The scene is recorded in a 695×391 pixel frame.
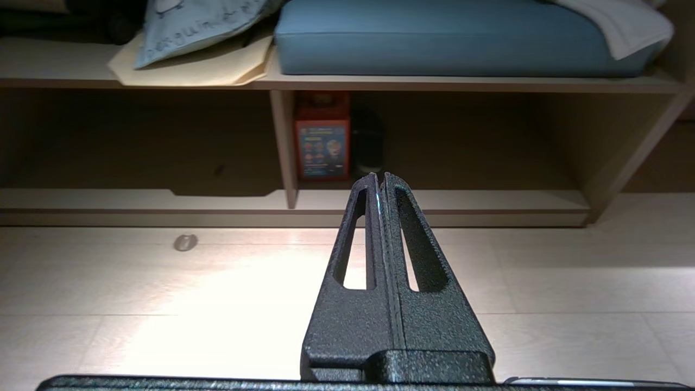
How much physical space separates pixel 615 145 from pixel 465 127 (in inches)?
17.06

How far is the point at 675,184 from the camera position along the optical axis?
1118 mm

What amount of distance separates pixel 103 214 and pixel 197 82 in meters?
0.52

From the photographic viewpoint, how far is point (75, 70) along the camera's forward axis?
2.239 ft

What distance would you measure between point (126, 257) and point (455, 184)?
886 mm

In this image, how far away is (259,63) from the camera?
665 millimetres

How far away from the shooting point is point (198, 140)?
110.1cm

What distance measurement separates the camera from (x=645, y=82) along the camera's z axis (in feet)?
2.29

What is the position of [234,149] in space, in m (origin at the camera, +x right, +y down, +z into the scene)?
(-0.348, -0.151, 1.078)

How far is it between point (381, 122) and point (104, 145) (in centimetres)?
85.7

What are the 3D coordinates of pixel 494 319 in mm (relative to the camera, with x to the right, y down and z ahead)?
(329, 271, 797)

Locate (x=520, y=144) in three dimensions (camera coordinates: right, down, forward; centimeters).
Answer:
(54.4, -17.1, 112.0)

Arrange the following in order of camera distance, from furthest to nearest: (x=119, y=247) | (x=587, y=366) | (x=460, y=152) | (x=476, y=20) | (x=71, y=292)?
1. (x=460, y=152)
2. (x=119, y=247)
3. (x=71, y=292)
4. (x=587, y=366)
5. (x=476, y=20)

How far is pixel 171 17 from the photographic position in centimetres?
68.8

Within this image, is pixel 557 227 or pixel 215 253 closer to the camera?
pixel 215 253

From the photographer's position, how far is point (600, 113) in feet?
2.96

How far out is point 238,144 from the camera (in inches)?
42.97

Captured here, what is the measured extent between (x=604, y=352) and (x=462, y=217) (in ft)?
1.37

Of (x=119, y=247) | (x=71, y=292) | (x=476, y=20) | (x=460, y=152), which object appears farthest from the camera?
(x=460, y=152)

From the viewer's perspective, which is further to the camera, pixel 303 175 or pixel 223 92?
pixel 223 92

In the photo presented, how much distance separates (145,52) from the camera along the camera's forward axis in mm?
681

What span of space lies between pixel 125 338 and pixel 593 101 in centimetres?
126.2

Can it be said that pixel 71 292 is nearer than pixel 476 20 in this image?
No
